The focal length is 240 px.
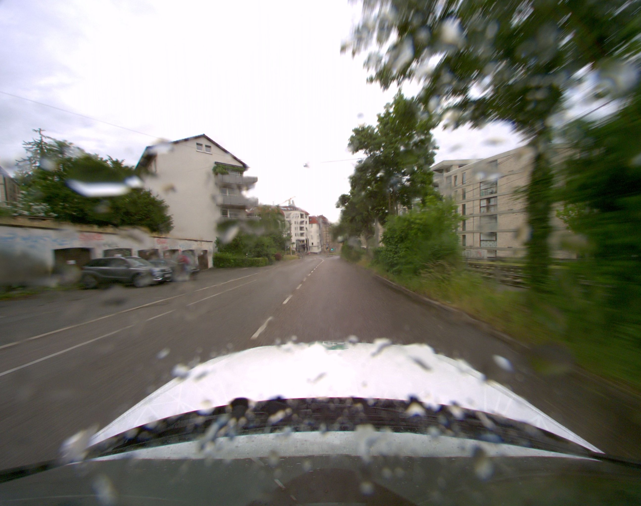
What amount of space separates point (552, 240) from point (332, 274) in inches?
528

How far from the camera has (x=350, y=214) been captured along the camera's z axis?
24.0m

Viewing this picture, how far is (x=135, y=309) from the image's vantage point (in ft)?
25.1

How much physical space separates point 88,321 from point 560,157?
10351 millimetres

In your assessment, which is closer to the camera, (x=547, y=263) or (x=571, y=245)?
(x=571, y=245)

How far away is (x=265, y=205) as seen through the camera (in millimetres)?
67041

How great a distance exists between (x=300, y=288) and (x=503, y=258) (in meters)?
7.34

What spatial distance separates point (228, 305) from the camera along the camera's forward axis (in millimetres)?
7506

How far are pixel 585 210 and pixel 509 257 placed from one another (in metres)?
2.19

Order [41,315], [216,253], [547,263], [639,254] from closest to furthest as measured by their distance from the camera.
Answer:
1. [639,254]
2. [547,263]
3. [41,315]
4. [216,253]

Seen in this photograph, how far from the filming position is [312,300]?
7.67 meters

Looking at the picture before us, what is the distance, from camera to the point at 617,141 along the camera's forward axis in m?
2.13

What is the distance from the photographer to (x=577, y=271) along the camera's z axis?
11.0 feet

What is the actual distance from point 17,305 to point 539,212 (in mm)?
15207

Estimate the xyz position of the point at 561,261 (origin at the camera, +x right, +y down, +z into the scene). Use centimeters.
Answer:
(409, 17, 415)

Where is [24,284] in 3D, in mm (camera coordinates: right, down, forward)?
(-13277, 1426, 10583)

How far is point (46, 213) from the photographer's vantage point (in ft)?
55.6

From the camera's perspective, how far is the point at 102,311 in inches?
286

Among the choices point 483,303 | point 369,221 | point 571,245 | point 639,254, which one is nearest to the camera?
point 639,254

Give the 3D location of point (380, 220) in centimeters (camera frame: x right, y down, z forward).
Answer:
(532, -300, 2306)

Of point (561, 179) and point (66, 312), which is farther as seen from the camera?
point (66, 312)

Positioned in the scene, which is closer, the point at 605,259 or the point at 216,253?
the point at 605,259

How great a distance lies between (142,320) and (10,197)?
268 feet
